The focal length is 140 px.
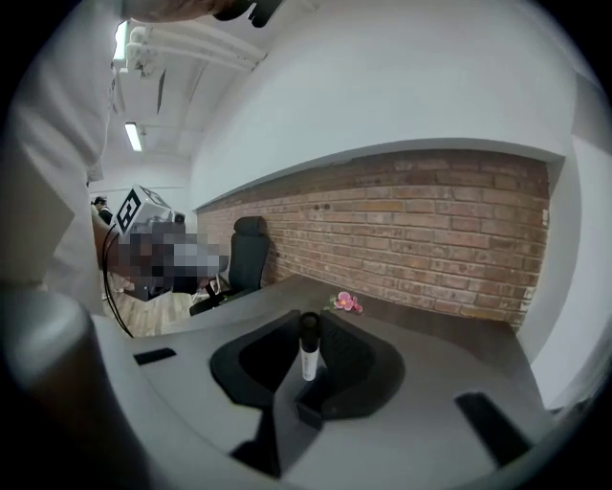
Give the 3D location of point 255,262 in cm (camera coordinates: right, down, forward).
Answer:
(-42.8, 17.4, 111.0)

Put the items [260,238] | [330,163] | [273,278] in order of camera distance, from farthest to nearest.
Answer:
[273,278] > [260,238] > [330,163]

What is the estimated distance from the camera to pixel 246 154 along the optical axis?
1058mm

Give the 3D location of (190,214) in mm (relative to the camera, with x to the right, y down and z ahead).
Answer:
(-3683, -813, 3724)

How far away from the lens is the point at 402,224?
1.806ft

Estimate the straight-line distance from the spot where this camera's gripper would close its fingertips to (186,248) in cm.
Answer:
14.6

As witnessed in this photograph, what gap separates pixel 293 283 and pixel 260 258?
385mm

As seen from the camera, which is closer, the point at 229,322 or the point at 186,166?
the point at 229,322

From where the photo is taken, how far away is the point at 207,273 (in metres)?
0.145

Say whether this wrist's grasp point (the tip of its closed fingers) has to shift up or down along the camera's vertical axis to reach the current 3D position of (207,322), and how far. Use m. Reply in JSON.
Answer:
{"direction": "down", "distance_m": 0.274}

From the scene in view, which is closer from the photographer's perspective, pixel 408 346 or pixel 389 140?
pixel 408 346

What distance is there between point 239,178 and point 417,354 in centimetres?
157.7

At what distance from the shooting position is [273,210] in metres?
1.117

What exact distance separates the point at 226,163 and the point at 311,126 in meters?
1.251

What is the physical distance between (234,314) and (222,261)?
52.6 centimetres

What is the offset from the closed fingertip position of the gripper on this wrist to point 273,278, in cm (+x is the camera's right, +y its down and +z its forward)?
(-31.6, 27.7, 113.8)

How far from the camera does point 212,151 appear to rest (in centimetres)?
175.6

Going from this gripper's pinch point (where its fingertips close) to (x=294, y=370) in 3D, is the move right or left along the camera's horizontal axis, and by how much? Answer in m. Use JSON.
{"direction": "left", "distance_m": 0.034}

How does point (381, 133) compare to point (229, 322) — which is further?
point (229, 322)

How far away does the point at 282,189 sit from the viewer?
3.315 ft

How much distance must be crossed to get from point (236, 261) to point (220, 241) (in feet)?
4.155

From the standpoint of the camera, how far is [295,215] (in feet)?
3.128

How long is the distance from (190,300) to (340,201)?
2459 millimetres

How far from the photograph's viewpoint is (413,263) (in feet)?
1.757

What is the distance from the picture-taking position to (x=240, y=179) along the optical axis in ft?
3.786

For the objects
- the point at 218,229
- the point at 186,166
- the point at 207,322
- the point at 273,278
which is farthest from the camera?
the point at 186,166

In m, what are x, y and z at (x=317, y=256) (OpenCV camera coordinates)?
(0.053, 0.097, 0.875)
